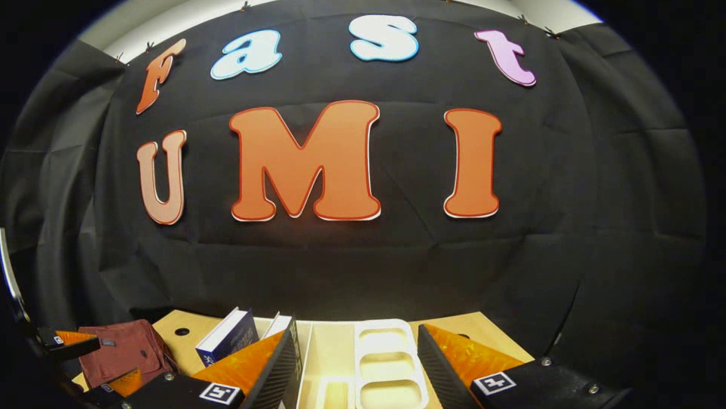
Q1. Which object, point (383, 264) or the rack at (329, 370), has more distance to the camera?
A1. Point (383, 264) is the farther one.

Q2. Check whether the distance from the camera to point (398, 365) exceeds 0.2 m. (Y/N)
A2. Y

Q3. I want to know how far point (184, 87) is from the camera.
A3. The depth is 0.50 m.

